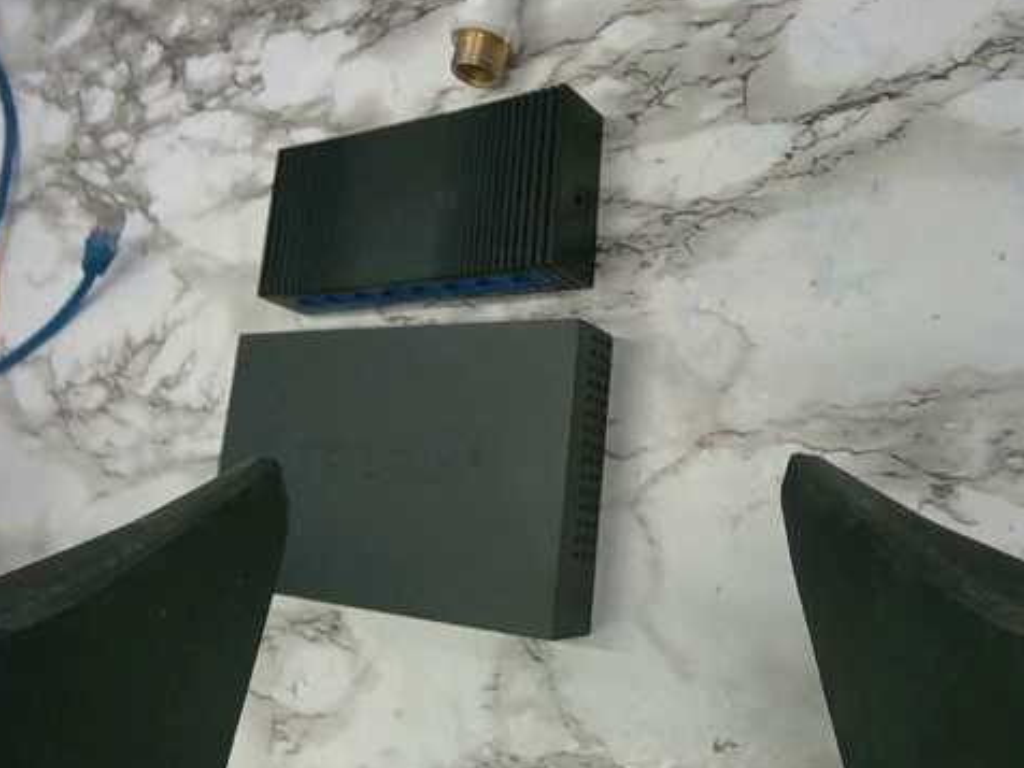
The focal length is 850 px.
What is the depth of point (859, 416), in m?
0.25
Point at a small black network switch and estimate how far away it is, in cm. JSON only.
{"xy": [463, 203], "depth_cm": 30.0}
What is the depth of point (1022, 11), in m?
0.25
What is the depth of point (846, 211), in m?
0.26
